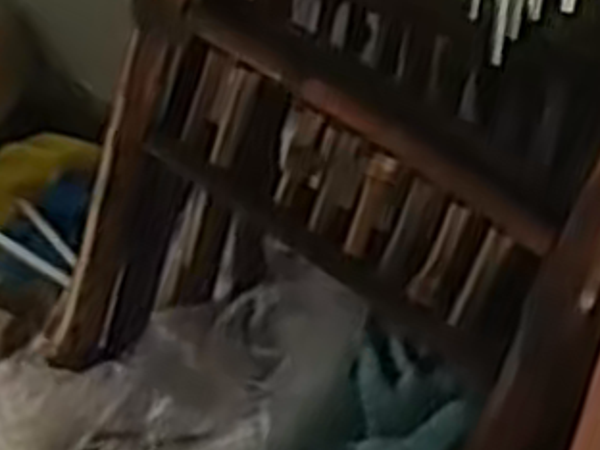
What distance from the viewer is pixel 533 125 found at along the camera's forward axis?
751 millimetres

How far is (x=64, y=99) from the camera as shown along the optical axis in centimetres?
111.2

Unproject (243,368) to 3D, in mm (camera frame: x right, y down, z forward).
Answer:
(-32, 81, 802)

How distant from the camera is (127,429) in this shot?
0.77m

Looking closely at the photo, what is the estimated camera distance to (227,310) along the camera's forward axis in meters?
0.84

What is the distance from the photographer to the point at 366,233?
2.357ft

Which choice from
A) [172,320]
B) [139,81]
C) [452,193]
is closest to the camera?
[452,193]

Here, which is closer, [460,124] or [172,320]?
[460,124]

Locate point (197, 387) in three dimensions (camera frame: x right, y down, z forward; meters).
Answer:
(-0.058, 0.092, 0.797)

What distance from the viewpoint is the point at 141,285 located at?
33.29 inches

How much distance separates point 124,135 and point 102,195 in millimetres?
44

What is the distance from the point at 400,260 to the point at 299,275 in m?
0.17

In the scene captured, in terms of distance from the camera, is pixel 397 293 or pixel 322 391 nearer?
pixel 397 293

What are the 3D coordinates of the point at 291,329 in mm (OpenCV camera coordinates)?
(-5, 61, 824)

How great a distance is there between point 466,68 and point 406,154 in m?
0.11

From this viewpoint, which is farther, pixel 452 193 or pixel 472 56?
pixel 472 56

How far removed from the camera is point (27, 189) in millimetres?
1045

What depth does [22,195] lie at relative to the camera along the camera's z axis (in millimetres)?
1043

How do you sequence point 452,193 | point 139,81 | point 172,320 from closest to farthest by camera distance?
point 452,193, point 139,81, point 172,320

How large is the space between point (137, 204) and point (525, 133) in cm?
22.5

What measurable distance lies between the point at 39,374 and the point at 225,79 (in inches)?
8.47

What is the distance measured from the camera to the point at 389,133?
2.293 feet

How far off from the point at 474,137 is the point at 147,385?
0.758 ft
